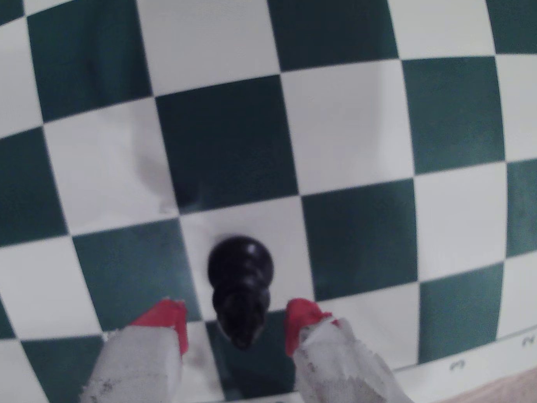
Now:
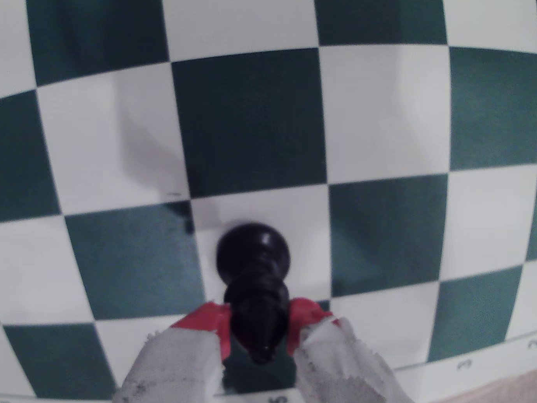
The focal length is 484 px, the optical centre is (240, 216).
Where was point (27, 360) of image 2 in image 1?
[44, 373]
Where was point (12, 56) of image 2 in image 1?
[21, 98]
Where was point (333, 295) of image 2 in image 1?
[317, 299]
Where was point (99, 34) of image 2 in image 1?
[93, 76]
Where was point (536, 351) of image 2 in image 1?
[532, 349]
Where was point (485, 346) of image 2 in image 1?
[477, 346]
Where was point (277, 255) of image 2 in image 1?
[261, 264]
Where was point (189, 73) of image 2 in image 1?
[171, 105]
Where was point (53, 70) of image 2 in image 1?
[57, 108]
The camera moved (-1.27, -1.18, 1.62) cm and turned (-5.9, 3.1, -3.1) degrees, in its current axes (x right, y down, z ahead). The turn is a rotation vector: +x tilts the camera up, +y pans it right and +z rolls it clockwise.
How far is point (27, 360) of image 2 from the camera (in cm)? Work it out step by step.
Same point in image 1: (44, 373)
Lens distortion: too large to triangulate
Depth by eye ≈ 15.4 cm
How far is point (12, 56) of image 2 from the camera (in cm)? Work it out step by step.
Same point in image 1: (21, 98)
Lens distortion: too large to triangulate
Depth by eye ≈ 11.0 cm
